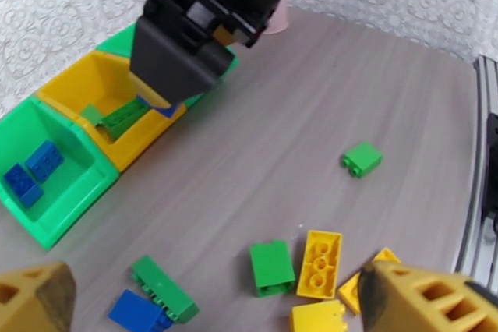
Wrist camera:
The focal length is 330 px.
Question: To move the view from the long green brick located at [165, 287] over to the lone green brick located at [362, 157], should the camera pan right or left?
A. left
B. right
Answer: B

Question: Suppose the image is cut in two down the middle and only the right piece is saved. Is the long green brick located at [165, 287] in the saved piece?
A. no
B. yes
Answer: A

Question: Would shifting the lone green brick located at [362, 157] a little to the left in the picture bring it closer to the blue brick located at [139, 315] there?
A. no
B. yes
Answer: B

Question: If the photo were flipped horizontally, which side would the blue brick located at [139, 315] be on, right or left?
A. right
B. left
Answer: A

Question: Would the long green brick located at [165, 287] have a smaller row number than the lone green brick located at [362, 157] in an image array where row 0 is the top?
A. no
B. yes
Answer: A

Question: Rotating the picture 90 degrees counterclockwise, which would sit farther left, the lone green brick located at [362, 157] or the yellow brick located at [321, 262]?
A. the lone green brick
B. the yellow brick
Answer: A

